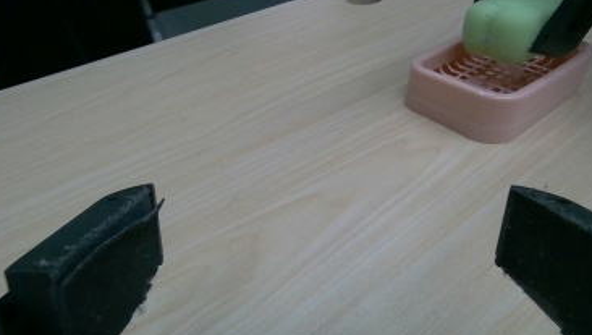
* **point (266, 154) ↔ point (146, 59) distance (millimeters):** 239
* **measured depth of point (403, 68) (millimeters):** 328
* **distance from camera to point (130, 28) (millimeters):** 1249
* **less depth (point (253, 52) vs point (266, 154)):** point (266, 154)
* **point (186, 67) distance to camera (millimeters):** 373
